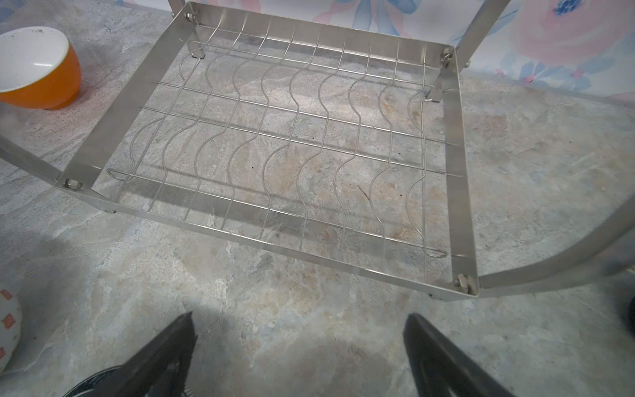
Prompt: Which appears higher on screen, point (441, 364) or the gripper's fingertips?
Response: The gripper's fingertips

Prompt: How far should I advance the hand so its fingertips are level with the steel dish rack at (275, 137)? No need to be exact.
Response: 24 cm

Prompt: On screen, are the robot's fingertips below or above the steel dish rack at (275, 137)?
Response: Below

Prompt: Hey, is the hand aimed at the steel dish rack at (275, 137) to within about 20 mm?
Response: No

